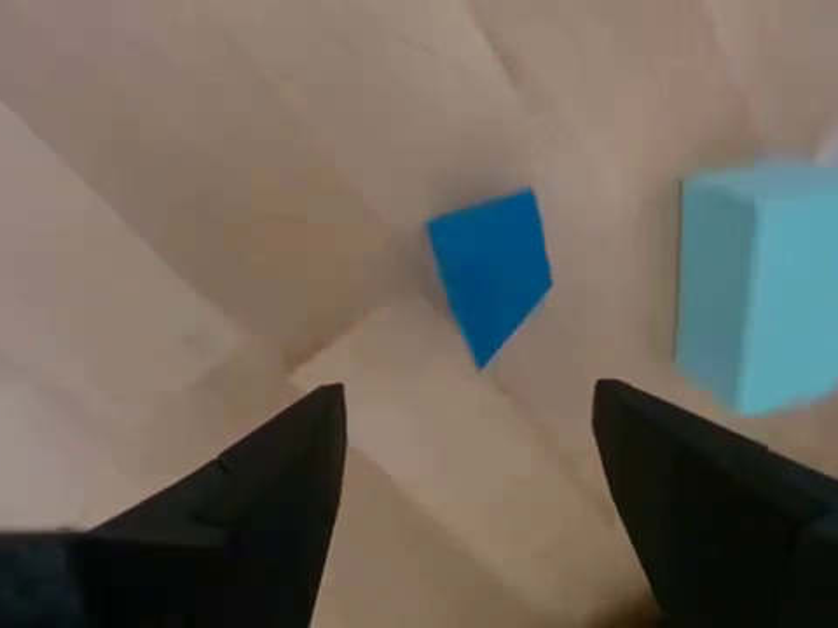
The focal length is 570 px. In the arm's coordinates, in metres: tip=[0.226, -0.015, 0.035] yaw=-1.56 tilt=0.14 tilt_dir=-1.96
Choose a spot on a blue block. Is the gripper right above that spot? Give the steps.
Blue block: pixel (486, 236)
Where the gripper would land: (431, 302)
Gap right in the image ≈ 0.013 m
Gap up in the image ≈ 0.019 m
Image right, in the arm's axes = (cos(yaw), sin(yaw)) = (cos(-1.56), sin(-1.56)) = (0.011, -1.000)
Image up, in the arm's axes = (-sin(yaw), cos(yaw)) = (1.000, 0.011)
Move = gap right × image right + gap up × image up = 0.013 × (0.011, -1.000) + 0.019 × (1.000, 0.011) = (0.019, -0.013) m
Goal = tip + move = (0.226, -0.015) + (0.019, -0.013) = (0.245, -0.028) m
Length of the move = √(0.019² + (-0.013)²) = 0.023 m
Lined up (within 0.02 m)? 0.023 ≥ 0.02, so no
